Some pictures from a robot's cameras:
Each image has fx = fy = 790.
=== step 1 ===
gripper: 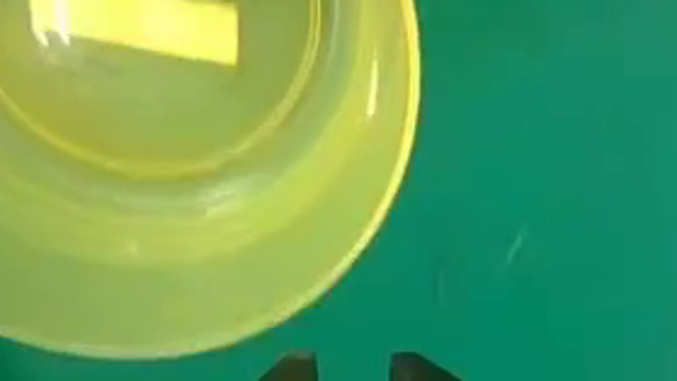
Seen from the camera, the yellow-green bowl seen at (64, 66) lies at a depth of seven inches.
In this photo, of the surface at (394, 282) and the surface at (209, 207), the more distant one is the surface at (394, 282).
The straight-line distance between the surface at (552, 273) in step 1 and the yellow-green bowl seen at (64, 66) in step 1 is five inches.
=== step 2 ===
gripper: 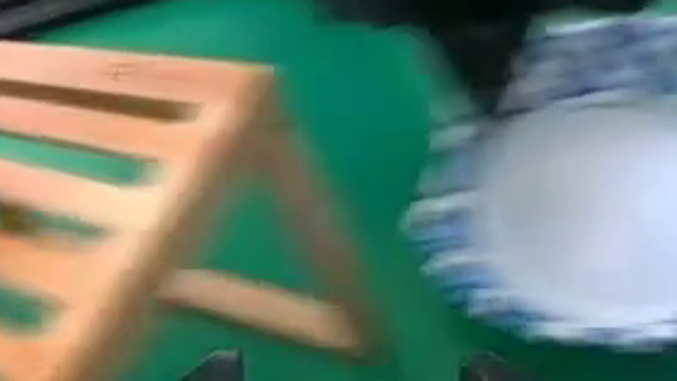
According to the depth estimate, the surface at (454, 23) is fourteen inches from the camera.
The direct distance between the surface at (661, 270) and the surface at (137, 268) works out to nine inches.
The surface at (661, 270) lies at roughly fourteen inches from the camera.
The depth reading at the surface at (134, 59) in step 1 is seven inches.
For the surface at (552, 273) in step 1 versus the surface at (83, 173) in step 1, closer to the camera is the surface at (83, 173) in step 1.
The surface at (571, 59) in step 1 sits seven inches from the camera.
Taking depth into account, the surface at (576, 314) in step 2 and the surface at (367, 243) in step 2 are five inches apart.
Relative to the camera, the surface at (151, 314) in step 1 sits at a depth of seven inches.
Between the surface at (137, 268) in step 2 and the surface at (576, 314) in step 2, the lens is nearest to the surface at (137, 268) in step 2.
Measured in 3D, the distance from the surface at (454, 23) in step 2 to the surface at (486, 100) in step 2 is two inches.
